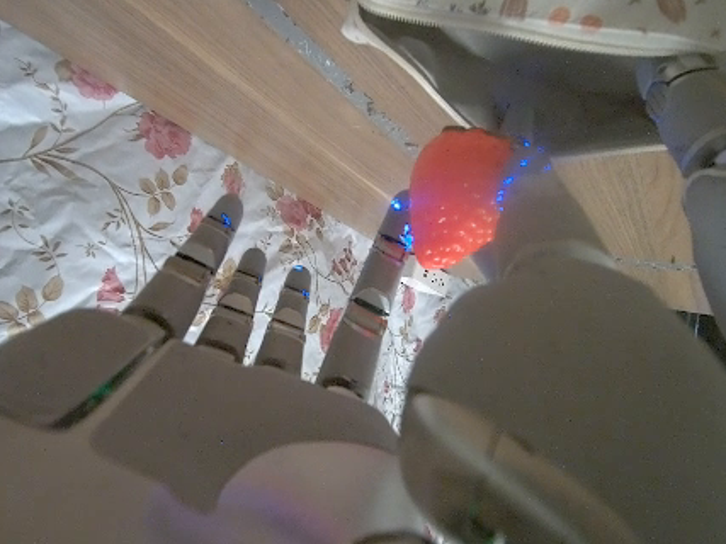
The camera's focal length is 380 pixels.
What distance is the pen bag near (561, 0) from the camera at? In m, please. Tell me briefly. About 0.144 meters.
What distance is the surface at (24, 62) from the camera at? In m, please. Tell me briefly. About 0.320 meters.
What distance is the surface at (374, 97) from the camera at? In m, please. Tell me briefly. About 0.287 meters.
